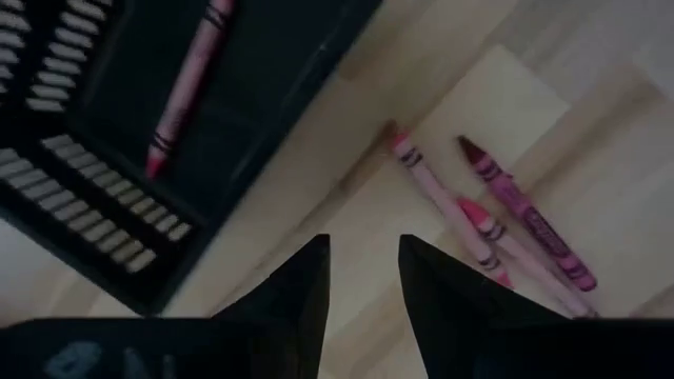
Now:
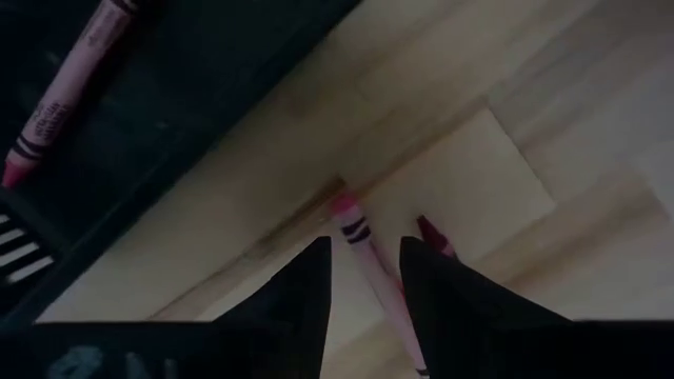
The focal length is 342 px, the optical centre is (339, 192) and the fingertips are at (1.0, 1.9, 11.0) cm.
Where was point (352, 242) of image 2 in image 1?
[410, 166]
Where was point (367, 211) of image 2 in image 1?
[416, 141]
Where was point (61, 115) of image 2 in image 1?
[182, 116]
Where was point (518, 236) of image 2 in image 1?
[543, 137]
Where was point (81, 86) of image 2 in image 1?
[193, 92]
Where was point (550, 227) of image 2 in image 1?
[568, 126]
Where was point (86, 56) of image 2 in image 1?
[196, 65]
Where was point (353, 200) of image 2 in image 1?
[405, 134]
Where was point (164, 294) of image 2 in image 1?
[267, 244]
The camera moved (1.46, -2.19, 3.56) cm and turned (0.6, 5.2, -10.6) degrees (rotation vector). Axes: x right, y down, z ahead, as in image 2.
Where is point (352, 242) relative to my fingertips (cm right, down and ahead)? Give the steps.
Same point in image 1: (410, 166)
Lens distortion: small
Without the rotation = (410, 166) rotated by (-0.6, -5.2, 10.6) degrees = (381, 180)
Disparity in y = 180 - 242 = -62 px
Pixels from centre = 180 - 192 = -12 px
Depth = (focal length * move down - pixels from centre * move ahead) / disparity = (342 * (-2.19) - (-12) * 3.56) / (-62) = (-748.98 - (-42.72)) / (-62) = -706.26 / (-62) = 11.4 cm
Right of the camera = (x - centre x) * depth / focal length = (352 - 339) * 11.4 / 342 = 0.4 cm
Down from the camera = (y - centre y) * depth / focal length = (242 - 192) * 11.4 / 342 = 1.7 cm
From the fingertips = (right, down, depth) - fingertips = (0.4, 1.7, 11.4) - (1.0, 1.9, 11.0) = (-0.6, -0.2, 0.4) cm
Between the fingers? yes
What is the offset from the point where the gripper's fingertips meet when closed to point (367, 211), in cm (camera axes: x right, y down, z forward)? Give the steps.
Same point in image 1: (416, 141)
Lens distortion: small
Without the rotation = (416, 141) rotated by (-0.6, -5.2, 10.6) degrees = (392, 157)
Disparity in y = 157 - 211 = -54 px
Pixels from centre = 157 - 192 = -35 px
Depth = (focal length * move down - pixels from centre * move ahead) / disparity = (342 * (-2.19) - (-35) * 3.56) / (-54) = (-748.98 - (-124.6)) / (-54) = -624.38 / (-54) = 11.6 cm
Right of the camera = (x - centre x) * depth / focal length = (367 - 339) * 11.6 / 342 = 0.9 cm
Down from the camera = (y - centre y) * depth / focal length = (211 - 192) * 11.6 / 342 = 0.6 cm
From the fingertips = (right, down, depth) - fingertips = (0.9, 0.6, 11.6) - (1.0, 1.9, 11.0) = (-0.1, -1.3, 0.6) cm
Between the fingers? maybe
